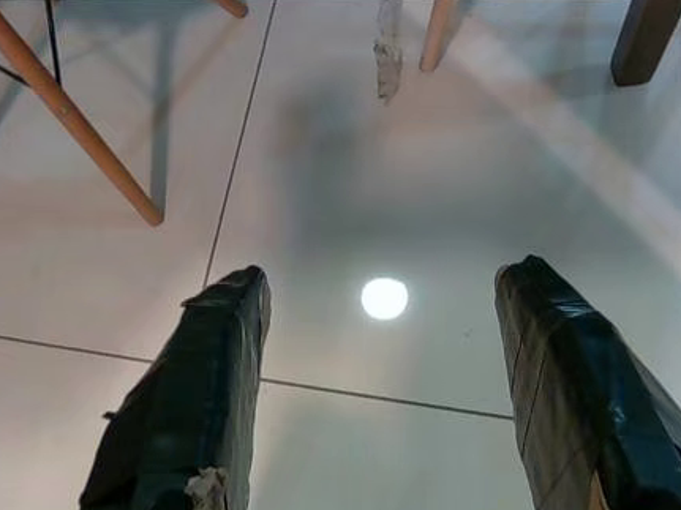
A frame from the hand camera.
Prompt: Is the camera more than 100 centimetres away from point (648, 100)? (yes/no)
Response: no

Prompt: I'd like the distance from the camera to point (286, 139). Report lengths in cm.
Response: 83.0 centimetres

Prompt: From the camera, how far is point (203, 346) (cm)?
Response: 7.6 centimetres

